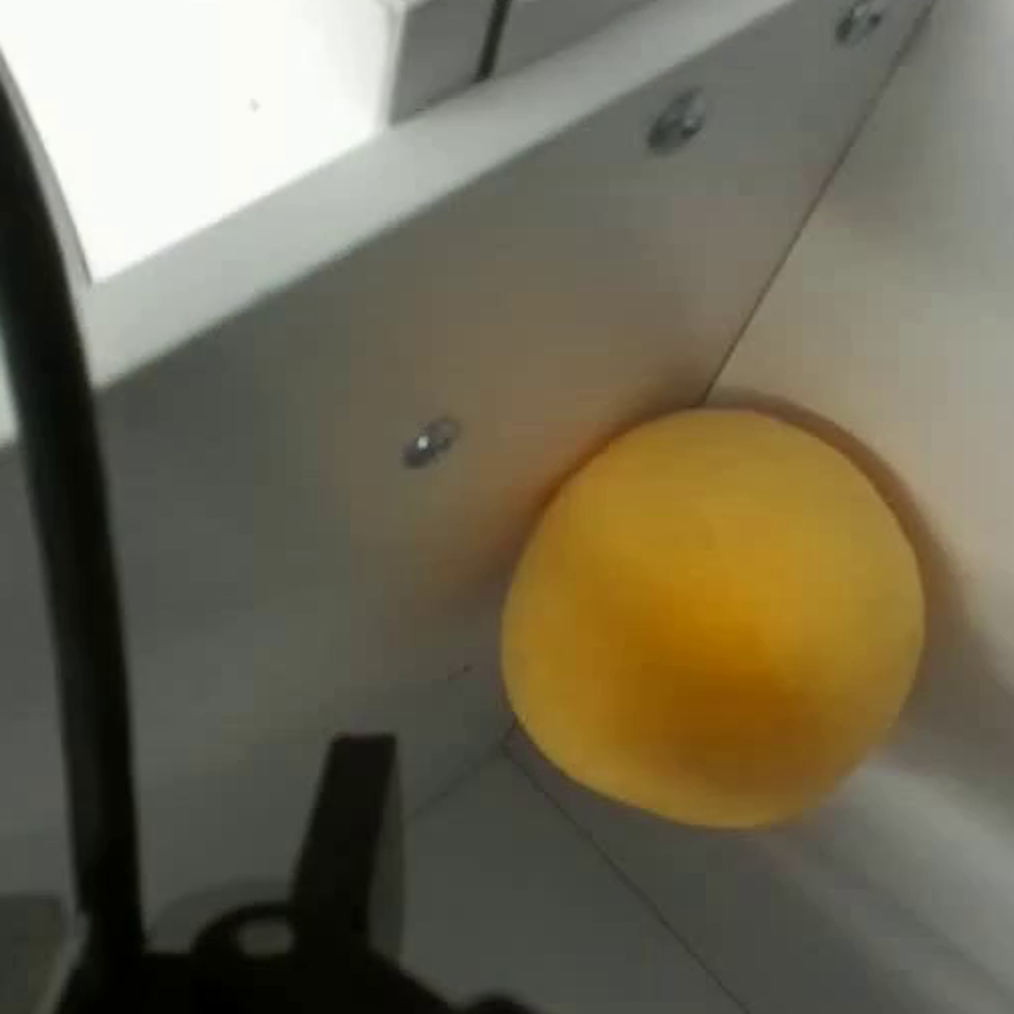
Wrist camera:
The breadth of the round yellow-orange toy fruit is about 66 mm.
